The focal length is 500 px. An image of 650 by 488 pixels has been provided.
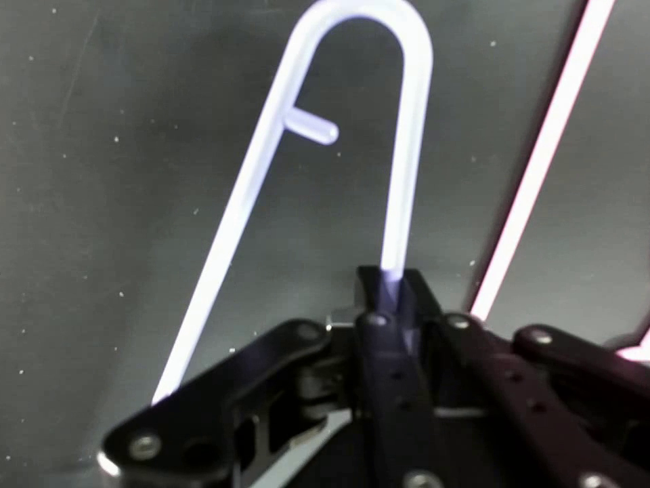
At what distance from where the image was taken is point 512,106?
193 mm

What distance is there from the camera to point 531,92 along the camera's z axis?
19.1cm

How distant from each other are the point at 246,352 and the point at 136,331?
0.140 meters

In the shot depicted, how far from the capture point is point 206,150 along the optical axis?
0.184m

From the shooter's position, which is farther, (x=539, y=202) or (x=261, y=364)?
(x=539, y=202)

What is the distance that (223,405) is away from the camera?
93mm

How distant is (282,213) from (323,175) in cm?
2.3

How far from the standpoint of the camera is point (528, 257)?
237 millimetres

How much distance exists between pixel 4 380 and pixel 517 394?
9.48 inches

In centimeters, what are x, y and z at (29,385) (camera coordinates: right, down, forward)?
(-14.6, 7.0, 23.9)

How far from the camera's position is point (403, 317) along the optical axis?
154 millimetres

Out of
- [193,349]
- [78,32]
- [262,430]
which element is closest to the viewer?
[262,430]

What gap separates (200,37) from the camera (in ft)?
0.535

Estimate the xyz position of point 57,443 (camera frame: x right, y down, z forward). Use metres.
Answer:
(-0.147, 0.110, 0.267)

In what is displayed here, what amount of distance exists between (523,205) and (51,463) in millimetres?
285

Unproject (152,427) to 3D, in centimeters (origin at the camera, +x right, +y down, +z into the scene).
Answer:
(-3.1, 3.3, 8.7)

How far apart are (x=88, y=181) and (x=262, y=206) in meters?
0.067

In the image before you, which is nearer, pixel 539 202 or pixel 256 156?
pixel 256 156

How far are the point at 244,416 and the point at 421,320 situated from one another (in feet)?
0.203

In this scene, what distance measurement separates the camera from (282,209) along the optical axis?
204 millimetres

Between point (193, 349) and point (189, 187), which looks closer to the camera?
point (189, 187)

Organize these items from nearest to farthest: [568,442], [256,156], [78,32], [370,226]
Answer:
1. [568,442]
2. [78,32]
3. [256,156]
4. [370,226]

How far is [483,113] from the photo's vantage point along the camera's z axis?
193mm
